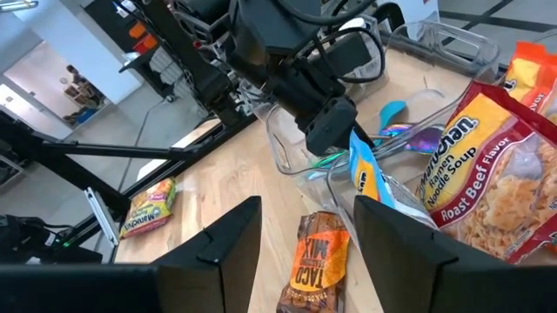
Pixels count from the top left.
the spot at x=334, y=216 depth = 33.6 centimeters
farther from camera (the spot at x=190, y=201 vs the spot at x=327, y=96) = The spot at x=190, y=201
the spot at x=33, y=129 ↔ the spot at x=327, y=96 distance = 63.4 centimeters
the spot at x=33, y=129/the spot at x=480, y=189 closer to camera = The spot at x=480, y=189
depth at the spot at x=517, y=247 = 19.9 centimeters
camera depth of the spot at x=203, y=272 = 4.9 centimeters
